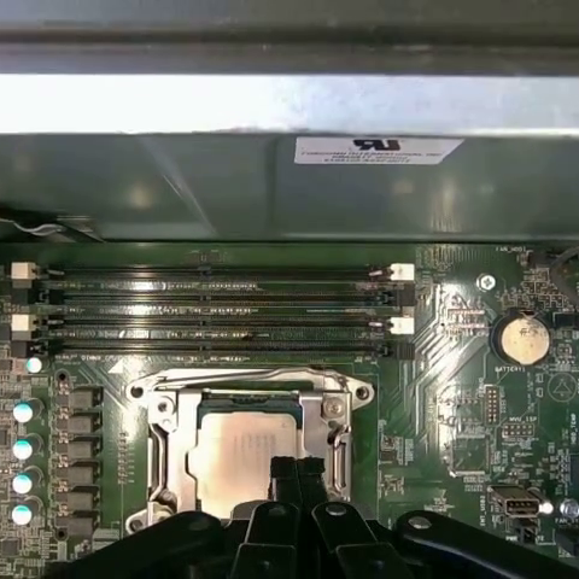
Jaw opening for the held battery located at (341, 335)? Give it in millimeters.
can't see any held battery

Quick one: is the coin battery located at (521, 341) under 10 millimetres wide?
no

